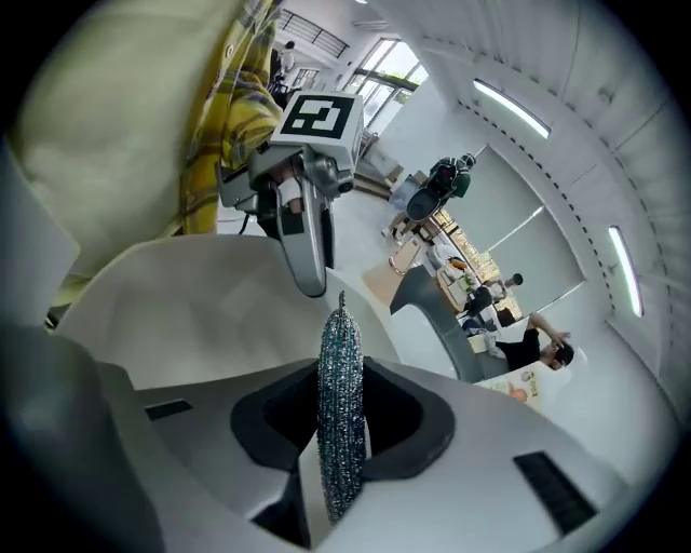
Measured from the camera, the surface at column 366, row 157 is 364.5 cm away.
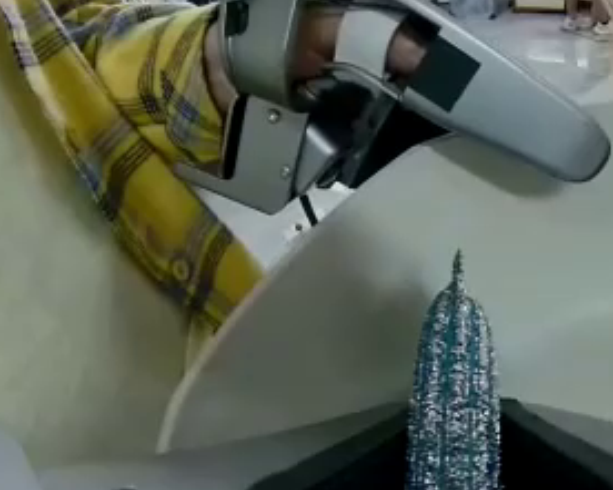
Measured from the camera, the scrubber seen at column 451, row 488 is 6.5 cm away.
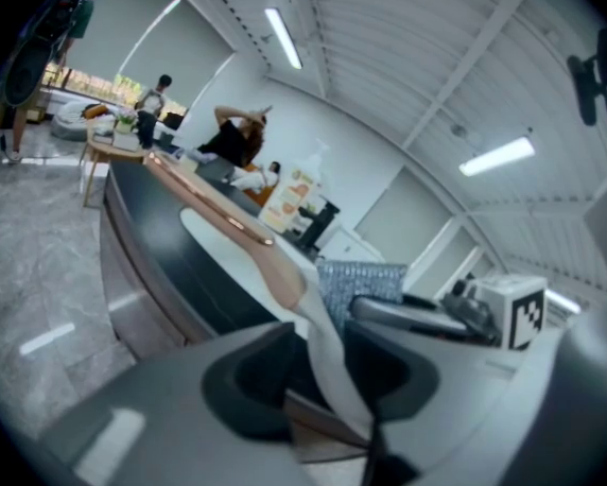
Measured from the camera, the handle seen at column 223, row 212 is 11.7 cm away.
